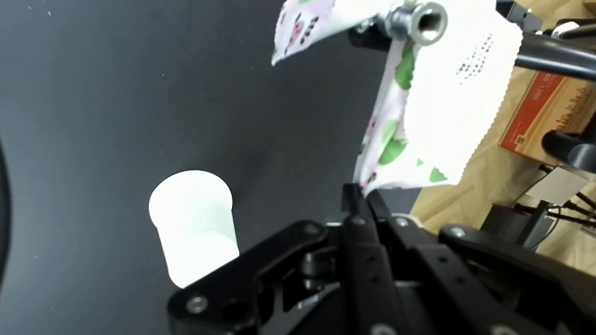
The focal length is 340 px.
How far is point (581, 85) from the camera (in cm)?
136.8
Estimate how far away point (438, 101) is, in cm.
13.9
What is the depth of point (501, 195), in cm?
178.9
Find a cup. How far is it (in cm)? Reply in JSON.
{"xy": [195, 228], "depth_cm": 30.3}
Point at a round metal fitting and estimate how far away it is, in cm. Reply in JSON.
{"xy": [426, 23], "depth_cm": 12.5}
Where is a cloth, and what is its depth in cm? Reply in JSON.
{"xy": [447, 107], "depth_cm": 14.0}
